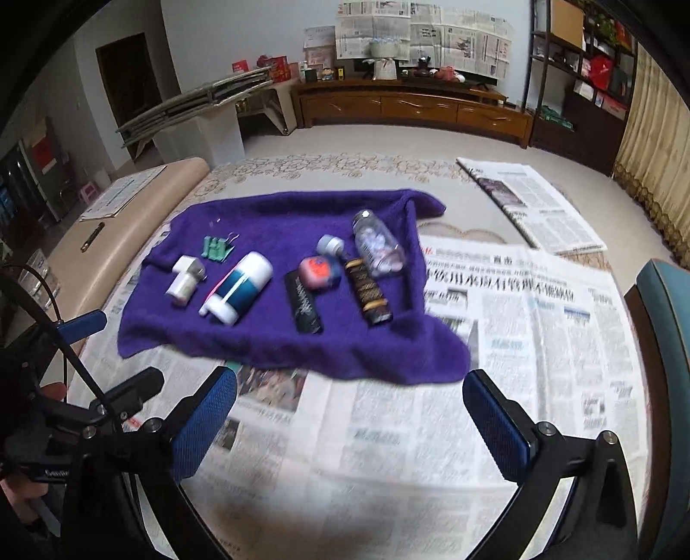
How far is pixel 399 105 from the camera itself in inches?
60.96

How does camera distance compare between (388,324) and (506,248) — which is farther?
(506,248)

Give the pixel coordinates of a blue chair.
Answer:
(664, 328)

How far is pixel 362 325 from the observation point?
24.0 cm

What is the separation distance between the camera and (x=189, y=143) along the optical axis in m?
1.16

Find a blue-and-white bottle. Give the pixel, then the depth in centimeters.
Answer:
[242,287], 24.1 centimeters

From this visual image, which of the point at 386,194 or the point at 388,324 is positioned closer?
the point at 388,324

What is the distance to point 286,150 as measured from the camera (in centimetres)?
155.5

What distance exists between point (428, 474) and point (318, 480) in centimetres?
8.4

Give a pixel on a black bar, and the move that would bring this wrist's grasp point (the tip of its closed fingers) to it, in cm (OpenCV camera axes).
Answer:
[302, 308], offset (-4.5, -2.3, 11.4)

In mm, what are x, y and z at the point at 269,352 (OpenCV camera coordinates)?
(-66, 48, 207)

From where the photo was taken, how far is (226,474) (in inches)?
6.55

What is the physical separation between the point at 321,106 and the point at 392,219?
1.91m

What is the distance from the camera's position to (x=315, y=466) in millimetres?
173

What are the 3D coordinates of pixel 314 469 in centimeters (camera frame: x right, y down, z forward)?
(-2.7, 13.5, 17.1)

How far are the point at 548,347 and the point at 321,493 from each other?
0.24m

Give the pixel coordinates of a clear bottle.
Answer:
(377, 244)

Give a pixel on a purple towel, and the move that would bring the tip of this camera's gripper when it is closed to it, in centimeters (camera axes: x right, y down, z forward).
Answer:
(268, 345), offset (-6.7, 0.4, 7.4)

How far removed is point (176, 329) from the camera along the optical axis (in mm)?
214

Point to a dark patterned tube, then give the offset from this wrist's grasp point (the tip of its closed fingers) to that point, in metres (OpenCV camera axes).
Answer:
(371,293), offset (0.019, -0.037, 0.120)

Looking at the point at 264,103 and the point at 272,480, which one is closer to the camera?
the point at 272,480

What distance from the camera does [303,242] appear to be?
313 millimetres

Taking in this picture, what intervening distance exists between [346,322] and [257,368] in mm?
94
